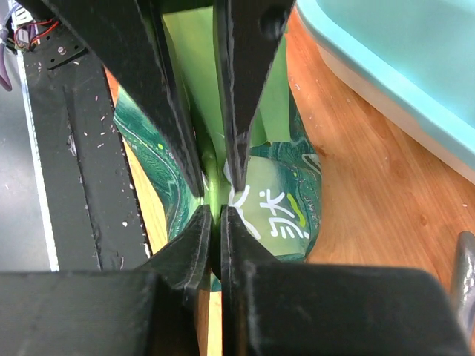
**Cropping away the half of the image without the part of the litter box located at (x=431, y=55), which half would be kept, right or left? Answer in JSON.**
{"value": "right"}

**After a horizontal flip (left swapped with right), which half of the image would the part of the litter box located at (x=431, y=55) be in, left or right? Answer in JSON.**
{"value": "left"}

